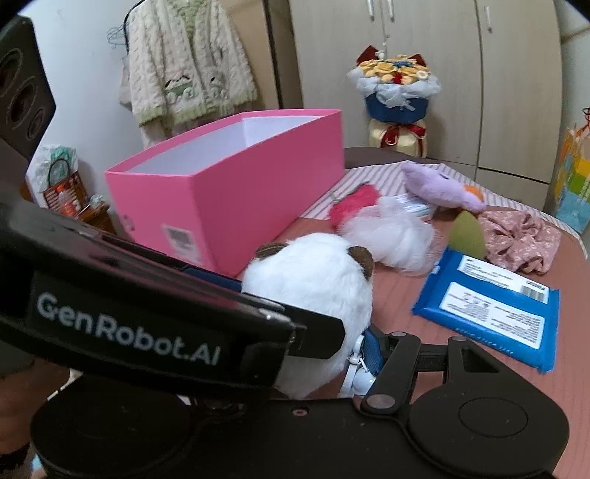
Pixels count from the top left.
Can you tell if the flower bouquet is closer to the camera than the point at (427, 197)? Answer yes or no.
no
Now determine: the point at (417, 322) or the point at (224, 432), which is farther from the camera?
the point at (417, 322)
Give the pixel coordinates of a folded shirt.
There isn't a folded shirt in this view.
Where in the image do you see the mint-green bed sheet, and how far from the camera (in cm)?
I can't answer that: there isn't a mint-green bed sheet in the photo.
